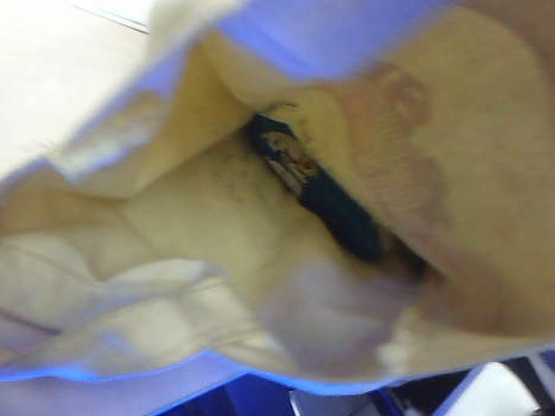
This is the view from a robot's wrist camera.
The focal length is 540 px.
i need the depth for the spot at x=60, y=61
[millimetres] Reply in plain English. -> In this image, the depth of the spot at x=60, y=61 is roughly 367 millimetres.
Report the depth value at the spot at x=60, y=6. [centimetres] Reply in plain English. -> In this image, the depth of the spot at x=60, y=6 is roughly 39.6 centimetres.
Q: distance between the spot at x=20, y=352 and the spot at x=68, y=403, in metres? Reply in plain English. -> Straight-line distance, the spot at x=20, y=352 to the spot at x=68, y=403: 0.034 metres.
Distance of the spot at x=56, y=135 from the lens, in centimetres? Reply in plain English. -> The spot at x=56, y=135 has a depth from the camera of 33.1 centimetres.
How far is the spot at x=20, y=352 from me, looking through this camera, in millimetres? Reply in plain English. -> The z-distance from the camera to the spot at x=20, y=352 is 242 millimetres.
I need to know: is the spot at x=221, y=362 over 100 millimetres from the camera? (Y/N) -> Y
